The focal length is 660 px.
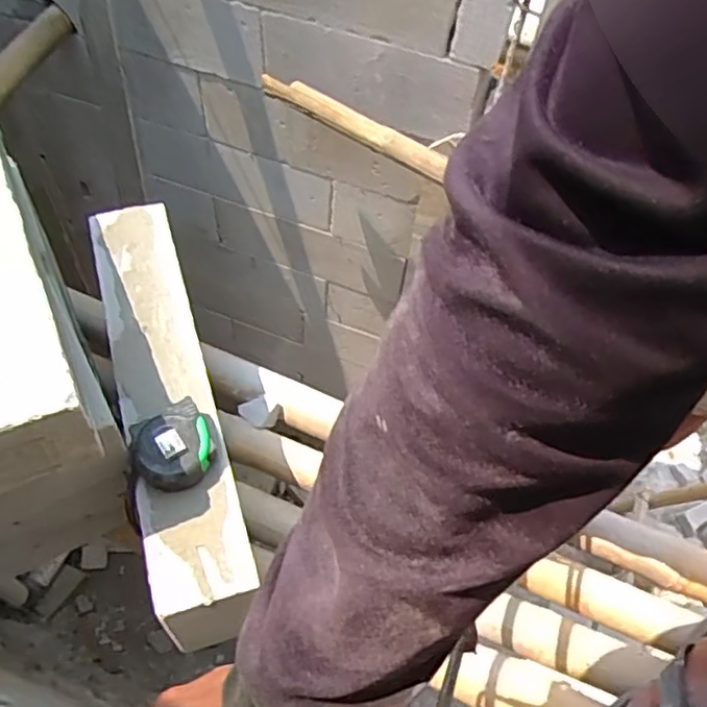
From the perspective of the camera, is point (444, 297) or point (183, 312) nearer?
point (444, 297)

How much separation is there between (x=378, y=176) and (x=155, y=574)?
1.254 m

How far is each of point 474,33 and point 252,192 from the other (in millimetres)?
871

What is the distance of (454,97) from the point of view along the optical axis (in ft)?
4.751

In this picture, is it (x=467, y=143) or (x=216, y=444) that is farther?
(x=216, y=444)

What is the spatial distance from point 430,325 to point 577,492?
0.245 ft

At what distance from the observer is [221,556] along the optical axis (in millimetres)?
661

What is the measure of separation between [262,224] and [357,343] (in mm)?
591

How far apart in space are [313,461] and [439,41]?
2.956 feet

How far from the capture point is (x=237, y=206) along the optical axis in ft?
6.827

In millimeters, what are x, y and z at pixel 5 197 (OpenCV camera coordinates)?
(-337, -151, 645)

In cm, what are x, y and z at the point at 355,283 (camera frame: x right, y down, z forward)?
(0.5, -22.3, 211.0)

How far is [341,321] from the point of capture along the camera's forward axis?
7.559 ft

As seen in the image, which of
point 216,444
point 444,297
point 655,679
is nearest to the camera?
point 444,297

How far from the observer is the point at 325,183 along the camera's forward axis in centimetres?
181.6

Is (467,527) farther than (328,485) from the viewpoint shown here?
No

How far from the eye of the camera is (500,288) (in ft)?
0.588

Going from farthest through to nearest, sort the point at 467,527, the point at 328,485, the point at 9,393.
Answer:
the point at 9,393, the point at 328,485, the point at 467,527

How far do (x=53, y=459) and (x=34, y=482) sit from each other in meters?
0.053

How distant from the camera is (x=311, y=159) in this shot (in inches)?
69.38

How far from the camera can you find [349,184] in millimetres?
1759

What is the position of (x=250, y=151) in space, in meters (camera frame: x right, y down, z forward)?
(-0.281, -0.553, 1.821)

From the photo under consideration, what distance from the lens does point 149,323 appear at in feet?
2.686
